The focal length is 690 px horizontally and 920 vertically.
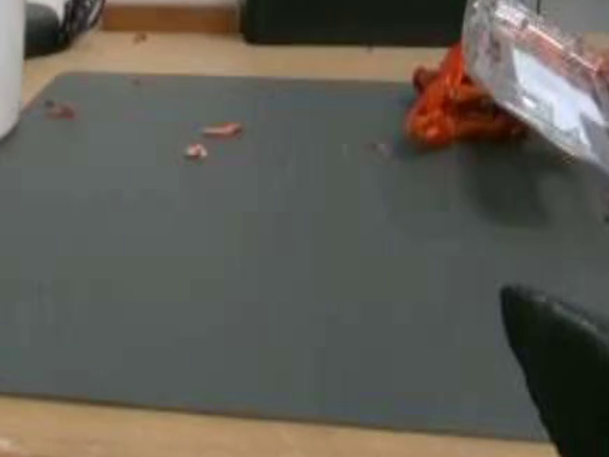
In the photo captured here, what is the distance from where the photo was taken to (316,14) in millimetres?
705

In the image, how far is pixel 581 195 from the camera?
0.39 m

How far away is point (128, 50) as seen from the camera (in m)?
0.68

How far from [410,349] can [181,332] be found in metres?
0.08

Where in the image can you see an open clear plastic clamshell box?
(595, 114)

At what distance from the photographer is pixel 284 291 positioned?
0.953 ft

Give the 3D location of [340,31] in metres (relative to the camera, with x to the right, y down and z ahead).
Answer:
(0.032, -0.147, 0.714)

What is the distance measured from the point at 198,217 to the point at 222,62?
0.31 metres

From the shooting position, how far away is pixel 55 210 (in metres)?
0.34

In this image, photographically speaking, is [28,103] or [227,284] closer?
[227,284]

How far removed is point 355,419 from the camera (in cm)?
22.6

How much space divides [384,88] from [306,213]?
0.767 ft

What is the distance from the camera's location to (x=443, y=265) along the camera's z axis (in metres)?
0.32

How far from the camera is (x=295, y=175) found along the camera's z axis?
1.306 feet

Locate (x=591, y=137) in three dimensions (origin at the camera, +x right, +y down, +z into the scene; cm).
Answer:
(12.1, -2.9, 33.1)

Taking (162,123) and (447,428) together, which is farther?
(162,123)

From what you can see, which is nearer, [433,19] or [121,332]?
[121,332]

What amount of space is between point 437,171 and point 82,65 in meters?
0.35
